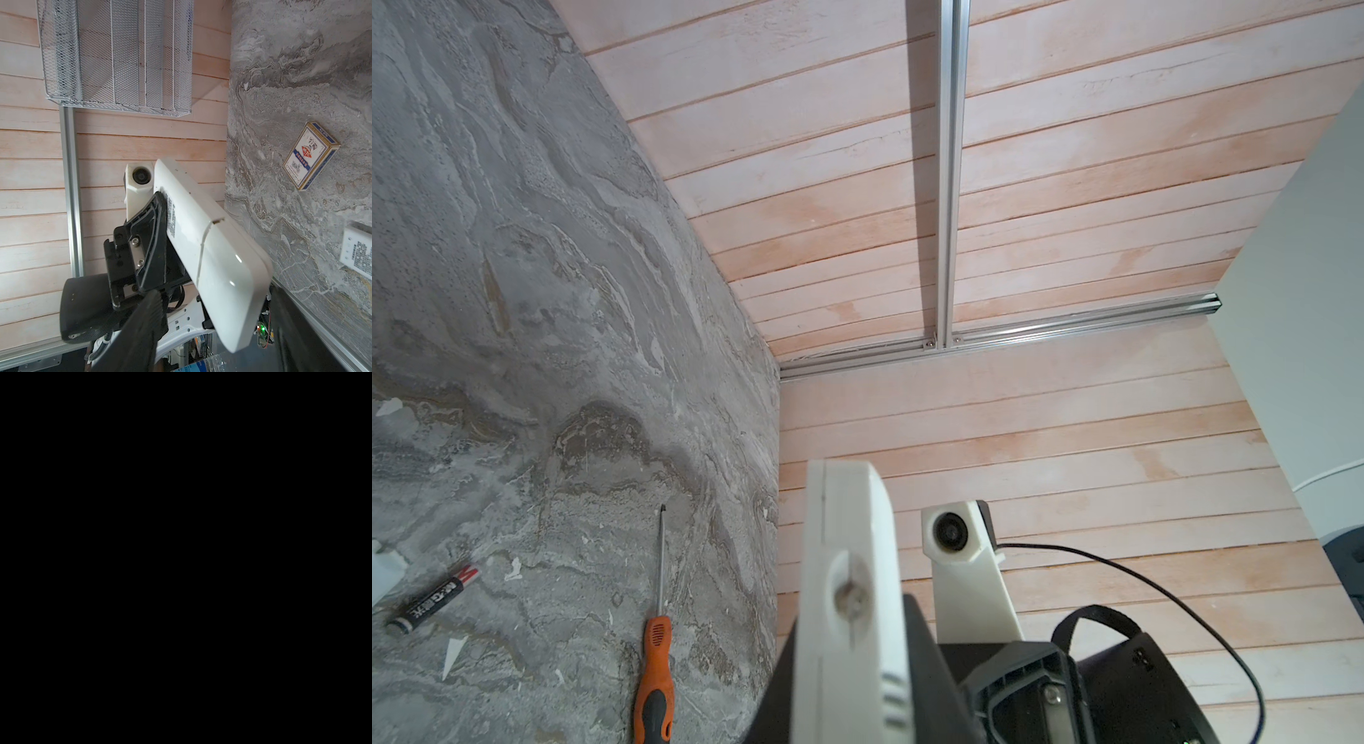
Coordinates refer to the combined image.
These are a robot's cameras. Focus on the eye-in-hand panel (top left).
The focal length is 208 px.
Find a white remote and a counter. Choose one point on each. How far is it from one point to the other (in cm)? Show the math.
White remote: pixel (187, 199), depth ≈ 13.1 cm
Counter: pixel (348, 81), depth ≈ 28.4 cm
Gap across the image ≈ 24.6 cm
Depth gap = 28.4 - 13.1 = 15.3 cm
Distance = √(gap across the image² + depth gap²) = √(24.6² + 15.3²) = 29.0 cm
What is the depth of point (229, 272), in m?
0.096
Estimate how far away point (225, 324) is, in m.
0.102
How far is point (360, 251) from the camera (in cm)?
25.8
